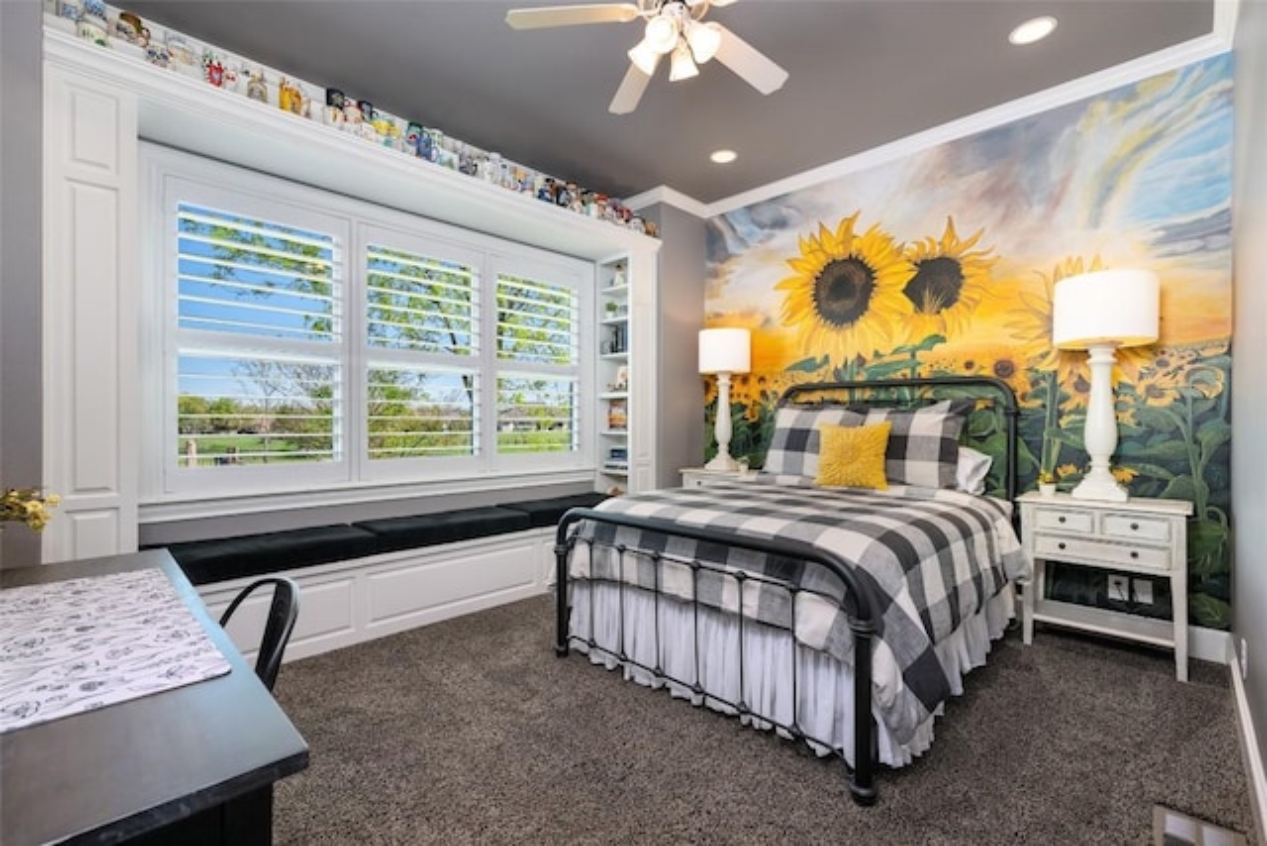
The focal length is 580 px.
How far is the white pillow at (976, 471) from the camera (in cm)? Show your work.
Edge pixels: (973, 448), (973, 495)
Real size ≈ 24.7 cm
Size in the image = 495 − 448 = 47 px
Distance = focal length × real size ÷ size in the image = 580 × 24.7 ÷ 47 = 304.8 cm
